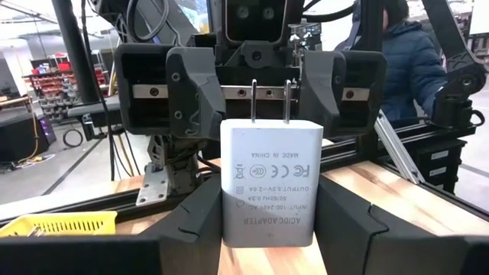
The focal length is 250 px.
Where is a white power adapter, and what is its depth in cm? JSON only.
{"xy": [270, 148], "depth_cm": 8.2}
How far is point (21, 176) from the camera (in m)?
2.995
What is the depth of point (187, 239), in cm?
5.7
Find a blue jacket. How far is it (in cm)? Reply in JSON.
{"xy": [416, 75], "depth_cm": 105.6}
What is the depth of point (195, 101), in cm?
15.9
